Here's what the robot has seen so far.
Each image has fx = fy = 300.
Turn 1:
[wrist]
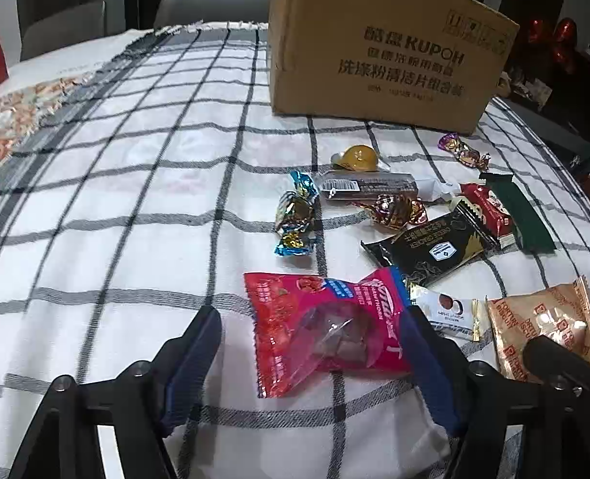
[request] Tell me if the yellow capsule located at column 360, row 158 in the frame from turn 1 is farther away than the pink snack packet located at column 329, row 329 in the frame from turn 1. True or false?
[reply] true
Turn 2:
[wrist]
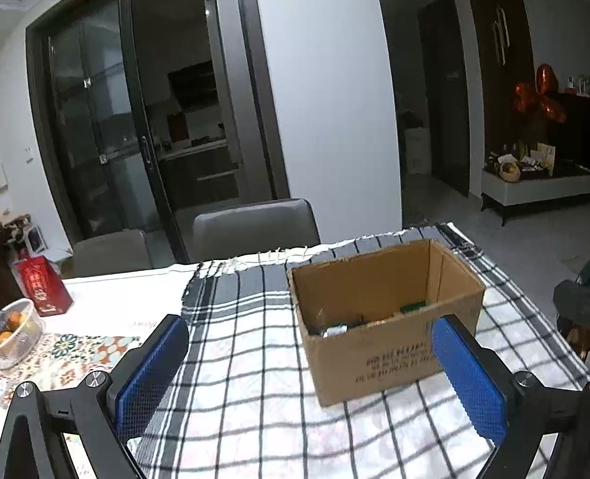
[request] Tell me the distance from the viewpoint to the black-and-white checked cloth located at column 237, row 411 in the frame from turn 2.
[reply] 14.9 inches
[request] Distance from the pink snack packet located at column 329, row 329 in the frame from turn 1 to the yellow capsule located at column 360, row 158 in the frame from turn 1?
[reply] 5.2 inches
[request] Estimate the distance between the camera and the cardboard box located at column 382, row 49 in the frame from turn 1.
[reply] 8.0 inches
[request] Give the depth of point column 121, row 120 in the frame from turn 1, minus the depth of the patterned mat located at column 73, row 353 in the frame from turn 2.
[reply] -11.1 inches
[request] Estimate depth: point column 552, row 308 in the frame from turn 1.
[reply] 4.5 inches
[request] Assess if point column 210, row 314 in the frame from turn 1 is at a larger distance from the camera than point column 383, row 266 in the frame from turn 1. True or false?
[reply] false
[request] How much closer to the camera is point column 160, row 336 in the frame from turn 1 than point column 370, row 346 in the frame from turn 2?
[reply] 7.5 inches
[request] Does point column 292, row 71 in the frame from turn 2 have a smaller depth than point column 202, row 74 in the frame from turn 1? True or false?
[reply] false
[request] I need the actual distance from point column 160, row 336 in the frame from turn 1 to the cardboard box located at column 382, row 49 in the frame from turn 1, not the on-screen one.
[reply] 10.1 inches
